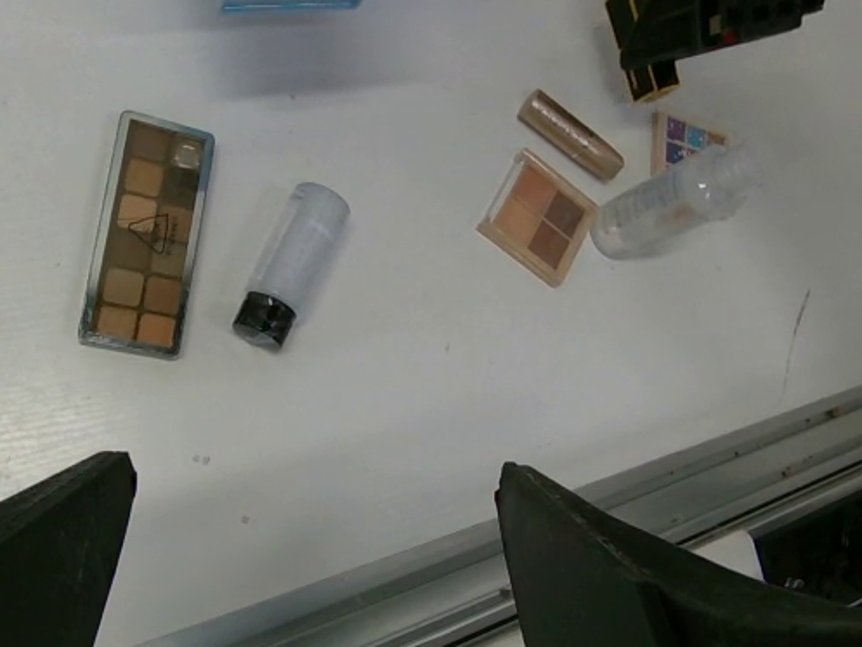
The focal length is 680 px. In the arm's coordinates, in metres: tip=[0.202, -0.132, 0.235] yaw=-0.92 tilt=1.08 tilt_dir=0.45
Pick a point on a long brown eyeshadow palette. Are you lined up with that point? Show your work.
Long brown eyeshadow palette: at (139, 281)
Going straight down, the gripper lands at: (181, 491)
Offset right in the image ≈ -0.028 m
Offset up in the image ≈ 0.110 m
Image right, in the arm's axes = (cos(yaw), sin(yaw)) = (cos(-0.92), sin(-0.92)) = (0.606, -0.796)
Image up, in the arm's axes = (-sin(yaw), cos(yaw)) = (0.796, 0.606)
Move = offset right * image right + offset up * image up = -0.028 * (0.606, -0.796) + 0.110 * (0.796, 0.606) = (0.071, 0.089) m
New position = tip + move = (0.202, -0.132) + (0.071, 0.089) = (0.273, -0.043) m
Length of the move = sqrt(0.071^2 + 0.089^2) = 0.114 m
Lined up (within 0.02 m)? 0.114 >= 0.02, so no
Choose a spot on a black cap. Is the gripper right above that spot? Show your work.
Black cap: at (266, 320)
Going straight down, the gripper lands at: (181, 491)
Offset right in the image ≈ 0.036 m
Offset up in the image ≈ 0.088 m
Image right, in the arm's axes = (cos(yaw), sin(yaw)) = (cos(-0.92), sin(-0.92)) = (0.606, -0.796)
Image up, in the arm's axes = (-sin(yaw), cos(yaw)) = (0.796, 0.606)
Move = offset right * image right + offset up * image up = 0.036 * (0.606, -0.796) + 0.088 * (0.796, 0.606) = (0.092, 0.025) m
New position = tip + move = (0.202, -0.132) + (0.092, 0.025) = (0.294, -0.107) m
Length of the move = sqrt(0.092^2 + 0.025^2) = 0.095 m
Lined up (within 0.02 m)? 0.095 >= 0.02, so no
